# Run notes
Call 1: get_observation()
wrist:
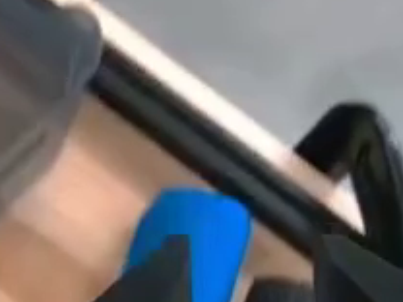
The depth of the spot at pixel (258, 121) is 135 cm.
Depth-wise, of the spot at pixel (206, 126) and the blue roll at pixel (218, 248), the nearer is the blue roll at pixel (218, 248).
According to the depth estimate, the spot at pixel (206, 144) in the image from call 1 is 29 cm from the camera.
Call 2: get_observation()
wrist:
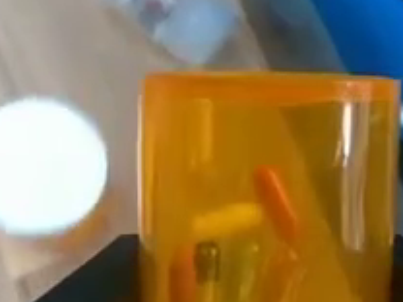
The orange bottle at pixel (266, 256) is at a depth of 8 cm.
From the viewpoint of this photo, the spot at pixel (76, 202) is 20 cm away.
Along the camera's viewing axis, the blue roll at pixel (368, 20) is 23 cm out.
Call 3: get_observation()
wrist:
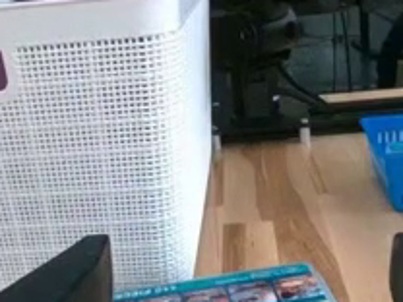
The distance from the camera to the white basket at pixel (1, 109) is 39 cm.
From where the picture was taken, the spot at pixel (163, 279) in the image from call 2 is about 9 cm away.
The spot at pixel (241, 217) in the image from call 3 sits 57 cm from the camera.
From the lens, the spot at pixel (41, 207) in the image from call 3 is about 41 cm away.
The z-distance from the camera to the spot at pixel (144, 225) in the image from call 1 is 26 cm.
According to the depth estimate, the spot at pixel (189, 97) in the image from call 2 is 8 cm from the camera.
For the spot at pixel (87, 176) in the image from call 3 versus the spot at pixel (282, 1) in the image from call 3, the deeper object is the spot at pixel (282, 1) in the image from call 3.
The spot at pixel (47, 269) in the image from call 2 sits 26 cm from the camera.
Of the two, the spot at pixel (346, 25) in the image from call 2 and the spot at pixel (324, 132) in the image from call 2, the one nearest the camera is the spot at pixel (324, 132) in the image from call 2.
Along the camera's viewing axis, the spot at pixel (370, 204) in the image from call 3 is 57 cm out.
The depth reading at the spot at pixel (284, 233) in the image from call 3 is 53 cm.
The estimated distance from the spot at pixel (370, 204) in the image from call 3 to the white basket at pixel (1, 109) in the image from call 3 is 34 cm.
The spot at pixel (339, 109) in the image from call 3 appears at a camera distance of 82 cm.
